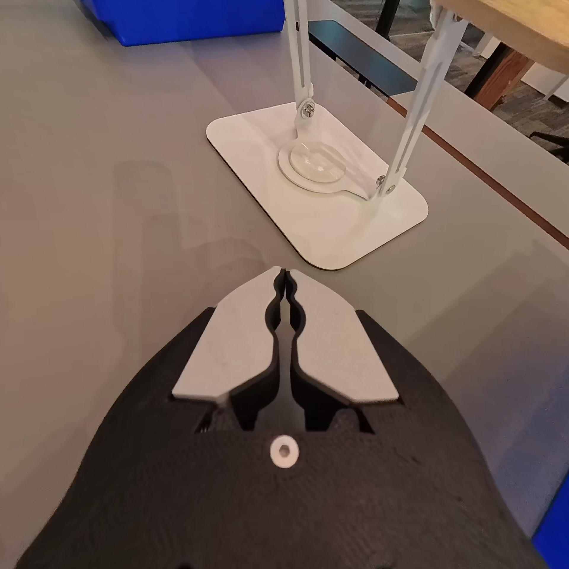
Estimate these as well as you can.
the grey table seen at (92,154) vs pixel (531,46) nearer: pixel (531,46)
pixel (134,94) vs the blue bin seen at (191,21) closest: pixel (134,94)
estimated depth of pixel (375,237): 22.9 cm
pixel (34,189)-pixel (546,45) closer to camera: pixel (546,45)
pixel (345,117) camera distance: 32.3 cm
distance camera to pixel (424,290): 21.4 cm
